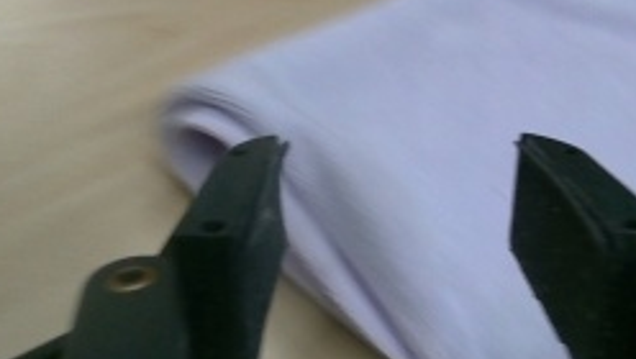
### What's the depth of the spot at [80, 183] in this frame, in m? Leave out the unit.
0.185

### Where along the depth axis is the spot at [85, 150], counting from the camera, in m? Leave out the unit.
0.193

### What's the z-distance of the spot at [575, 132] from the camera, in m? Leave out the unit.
0.287

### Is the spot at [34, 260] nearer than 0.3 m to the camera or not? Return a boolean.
True

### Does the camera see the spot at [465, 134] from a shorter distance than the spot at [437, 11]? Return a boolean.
True

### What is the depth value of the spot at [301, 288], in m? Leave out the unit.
0.188

